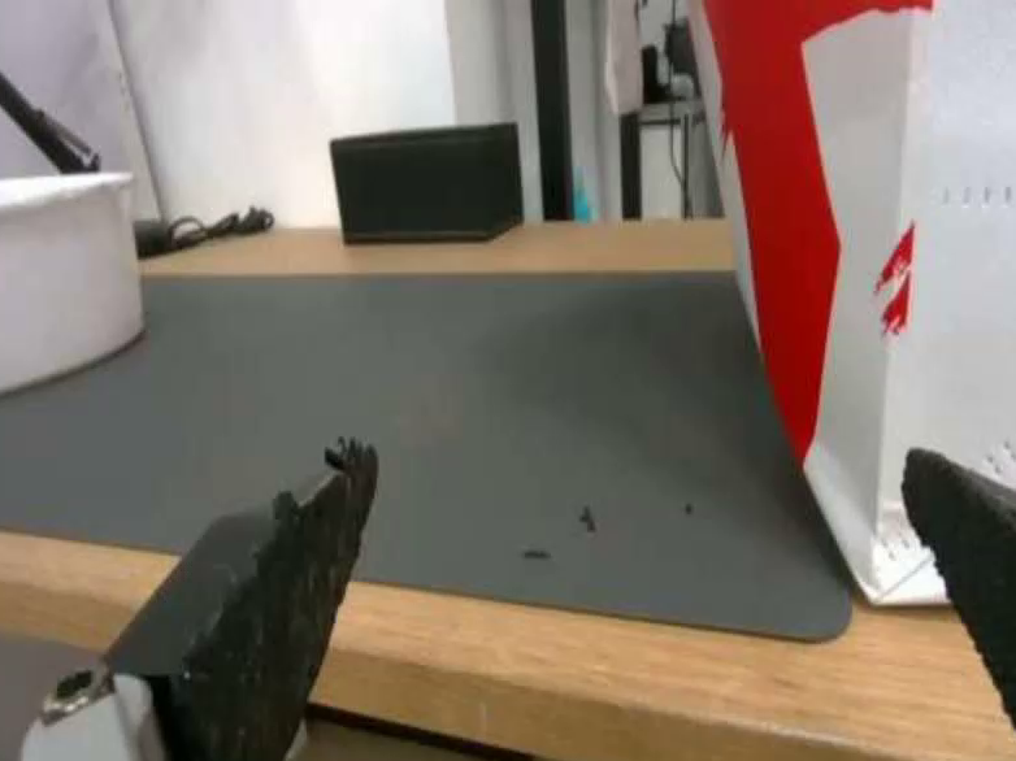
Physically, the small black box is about 23.0 cm in length.
